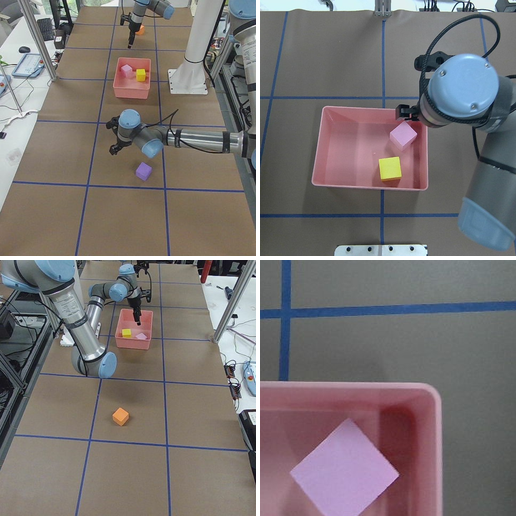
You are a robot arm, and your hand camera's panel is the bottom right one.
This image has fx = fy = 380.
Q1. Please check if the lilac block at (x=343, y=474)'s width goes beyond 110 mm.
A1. No

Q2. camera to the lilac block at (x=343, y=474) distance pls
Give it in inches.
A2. 11.9 in

